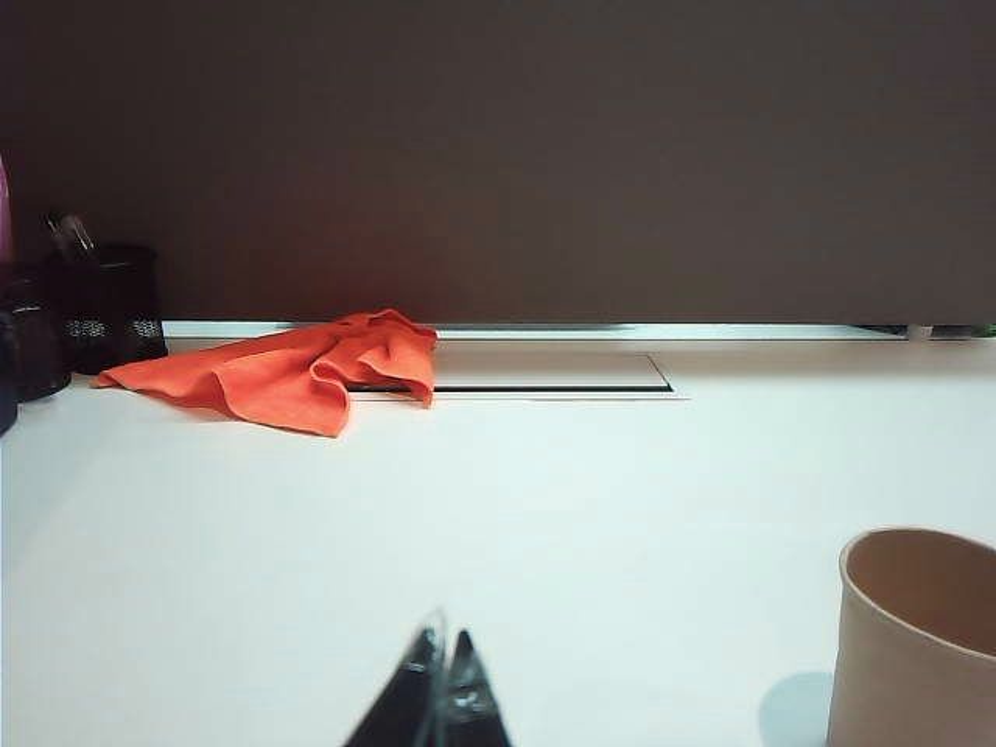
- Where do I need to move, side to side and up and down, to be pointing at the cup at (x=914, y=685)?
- 14.2 cm right and 12.5 cm down
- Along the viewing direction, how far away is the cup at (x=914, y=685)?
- 23.5 cm
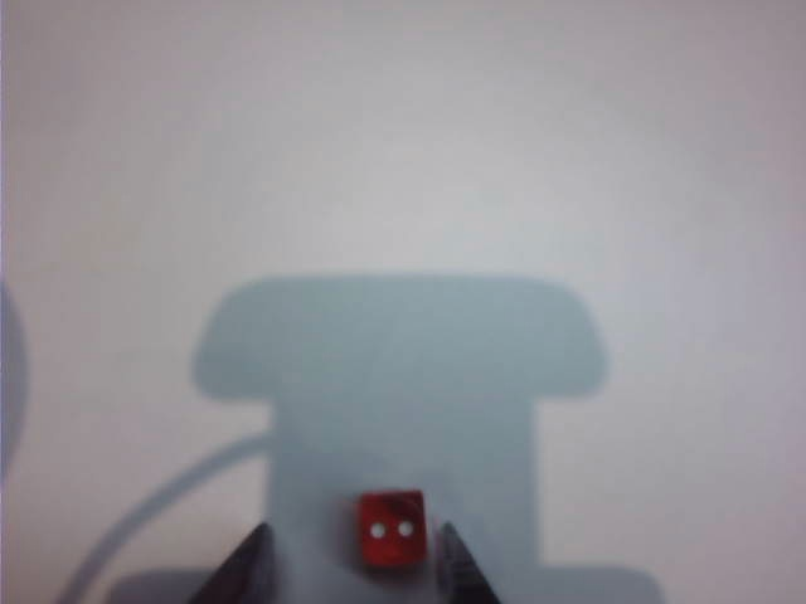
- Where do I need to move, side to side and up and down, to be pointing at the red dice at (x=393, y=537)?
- 0.6 cm right and 0.7 cm down
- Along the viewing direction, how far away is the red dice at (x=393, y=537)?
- 10.2 cm
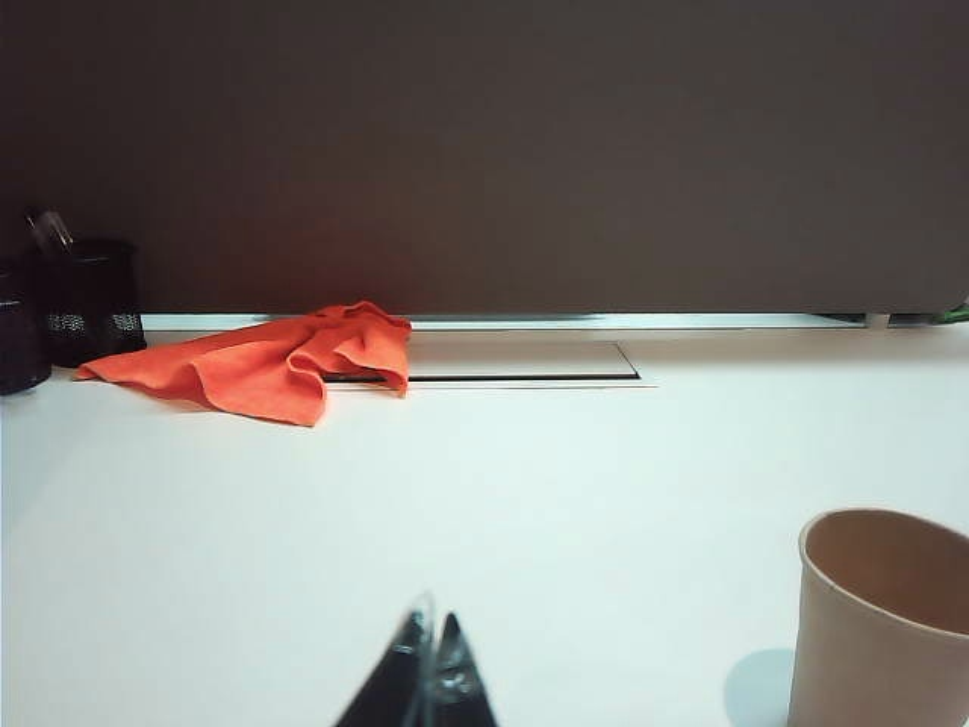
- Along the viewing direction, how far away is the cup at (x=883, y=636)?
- 23.1 cm
